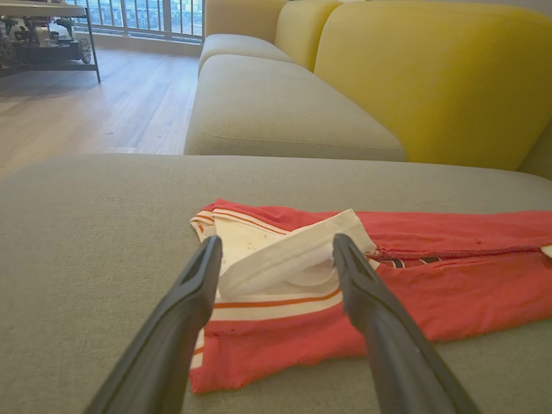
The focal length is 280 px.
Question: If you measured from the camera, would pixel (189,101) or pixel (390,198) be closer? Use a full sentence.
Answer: In this photo, of pixel (189,101) and pixel (390,198), the one closer to the camera is pixel (390,198).

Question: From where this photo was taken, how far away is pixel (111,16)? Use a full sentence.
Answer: The range from the camera to pixel (111,16) is 3144 mm.

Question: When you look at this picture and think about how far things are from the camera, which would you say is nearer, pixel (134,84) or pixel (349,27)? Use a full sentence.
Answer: In this photo, of pixel (134,84) and pixel (349,27), the one closer to the camera is pixel (349,27).

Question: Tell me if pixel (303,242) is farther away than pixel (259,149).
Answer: no

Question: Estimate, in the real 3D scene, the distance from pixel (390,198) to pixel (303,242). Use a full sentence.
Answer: The distance separating pixel (390,198) and pixel (303,242) is roughly 220 mm.

